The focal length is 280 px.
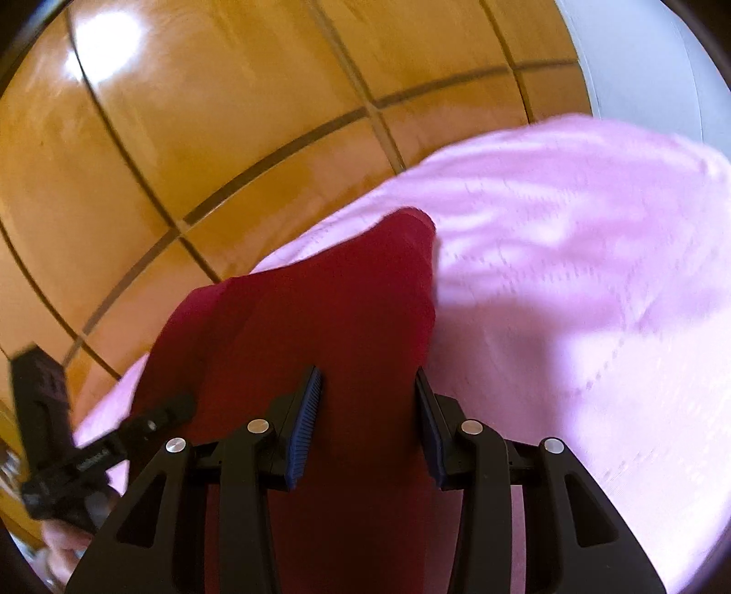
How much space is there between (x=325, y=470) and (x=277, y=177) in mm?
442

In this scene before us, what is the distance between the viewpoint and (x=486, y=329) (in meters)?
0.17

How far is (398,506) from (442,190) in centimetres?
34.7

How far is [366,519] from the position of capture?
79 mm

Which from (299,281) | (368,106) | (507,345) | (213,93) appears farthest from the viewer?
(368,106)

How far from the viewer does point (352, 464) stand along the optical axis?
3.56 inches

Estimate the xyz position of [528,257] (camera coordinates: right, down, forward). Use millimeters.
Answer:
(132, -40, 197)

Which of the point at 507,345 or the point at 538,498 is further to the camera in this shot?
the point at 507,345

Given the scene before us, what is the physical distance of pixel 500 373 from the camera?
140mm

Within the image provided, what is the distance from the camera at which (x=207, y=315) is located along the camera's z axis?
0.21 m

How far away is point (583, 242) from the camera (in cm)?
17.8

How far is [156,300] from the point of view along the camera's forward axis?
43.5 cm

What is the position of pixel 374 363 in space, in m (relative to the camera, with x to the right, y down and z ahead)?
(0.004, 0.024, 0.115)

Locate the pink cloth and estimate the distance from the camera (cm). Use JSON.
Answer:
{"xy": [571, 274], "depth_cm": 16.4}

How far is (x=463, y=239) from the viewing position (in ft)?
0.81

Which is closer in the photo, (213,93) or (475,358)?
(475,358)

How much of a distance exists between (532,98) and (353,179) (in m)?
0.52

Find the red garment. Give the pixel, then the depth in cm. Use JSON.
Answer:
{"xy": [320, 311], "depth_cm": 15.5}

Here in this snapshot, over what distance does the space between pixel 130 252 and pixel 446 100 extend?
65.6 centimetres
